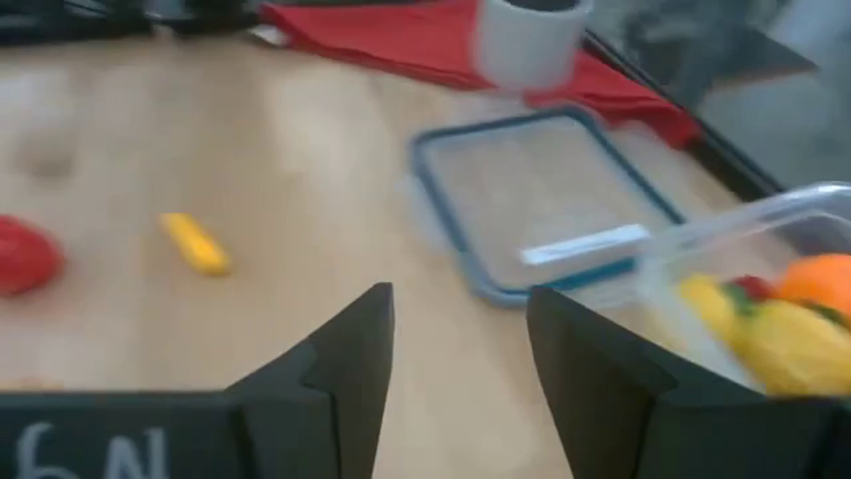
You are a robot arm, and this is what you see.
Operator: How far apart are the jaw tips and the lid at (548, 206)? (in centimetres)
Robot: 22.5 centimetres
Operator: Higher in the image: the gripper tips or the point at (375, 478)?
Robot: the gripper tips
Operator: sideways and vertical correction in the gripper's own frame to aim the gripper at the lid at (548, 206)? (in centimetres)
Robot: 7.9 centimetres to the right; 3.4 centimetres down
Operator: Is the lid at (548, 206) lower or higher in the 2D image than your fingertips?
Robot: higher
